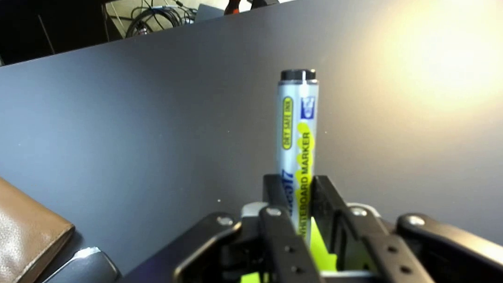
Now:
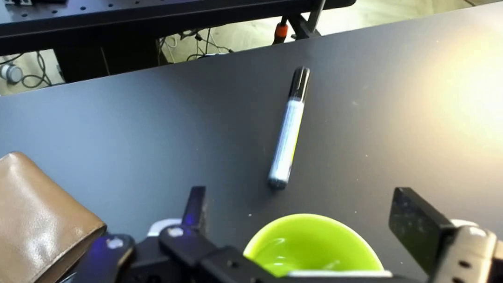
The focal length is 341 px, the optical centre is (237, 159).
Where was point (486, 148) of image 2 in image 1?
[432, 117]
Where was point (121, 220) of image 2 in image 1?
[88, 217]
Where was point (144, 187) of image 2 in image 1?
[109, 180]
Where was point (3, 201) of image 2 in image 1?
out of view
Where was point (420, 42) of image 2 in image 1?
[374, 9]
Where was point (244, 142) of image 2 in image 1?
[208, 125]
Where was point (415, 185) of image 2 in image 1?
[370, 158]
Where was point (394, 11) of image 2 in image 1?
out of view
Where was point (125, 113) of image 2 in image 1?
[78, 99]
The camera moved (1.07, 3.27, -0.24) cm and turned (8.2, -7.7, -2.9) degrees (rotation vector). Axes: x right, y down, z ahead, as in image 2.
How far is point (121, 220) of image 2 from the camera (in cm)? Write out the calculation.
Match in image 1: (88, 217)
Lens distortion: small
Corrected for the turn = (88, 217) rotated by (-8.2, 7.7, 2.9) degrees = (132, 258)
Parallax in y = 258 − 220 = 38 px
Pixels from centre = 258 − 159 = 99 px
Depth = (focal length × move down − pixels from centre × move ahead) / parallax = (341 × 3.27 − 99 × (-0.24)) / 38 = (1115.07 − (-23.76)) / 38 = 1138.83 / 38 = 30.0 cm
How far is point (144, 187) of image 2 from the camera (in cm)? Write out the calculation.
Match in image 1: (109, 180)
Lens distortion: small
Corrected for the turn = (109, 180) rotated by (-8.2, 7.7, 2.9) degrees = (155, 223)
Parallax in y = 223 − 187 = 36 px
Pixels from centre = 223 − 159 = 64 px
Depth = (focal length × move down − pixels from centre × move ahead) / parallax = (341 × 3.27 − 64 × (-0.24)) / 36 = (1115.07 − (-15.36)) / 36 = 1130.43 / 36 = 31.4 cm
